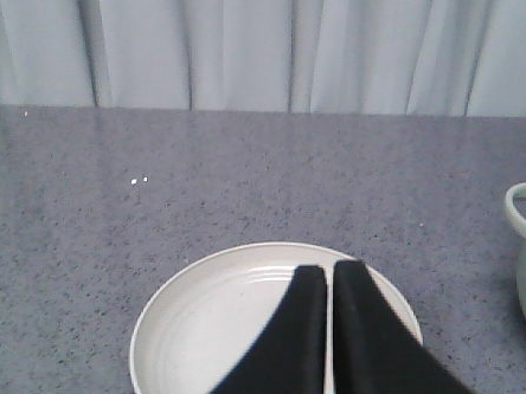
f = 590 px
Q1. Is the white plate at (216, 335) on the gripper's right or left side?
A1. left

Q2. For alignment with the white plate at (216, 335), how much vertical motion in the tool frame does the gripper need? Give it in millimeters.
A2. down: 205 mm

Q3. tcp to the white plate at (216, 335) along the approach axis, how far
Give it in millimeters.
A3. approximately 248 mm

